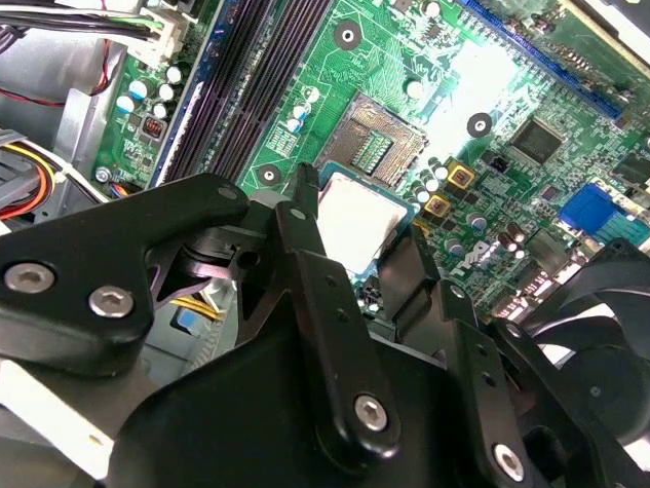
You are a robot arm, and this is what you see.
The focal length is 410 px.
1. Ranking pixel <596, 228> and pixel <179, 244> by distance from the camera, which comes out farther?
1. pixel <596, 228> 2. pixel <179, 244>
1.
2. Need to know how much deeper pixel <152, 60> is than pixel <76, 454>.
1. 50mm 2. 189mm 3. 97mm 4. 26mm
3.
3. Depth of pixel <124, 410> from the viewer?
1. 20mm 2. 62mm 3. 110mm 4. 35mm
2.
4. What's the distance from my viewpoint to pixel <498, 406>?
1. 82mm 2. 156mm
1.
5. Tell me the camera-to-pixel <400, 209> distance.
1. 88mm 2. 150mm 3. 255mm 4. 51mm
2.
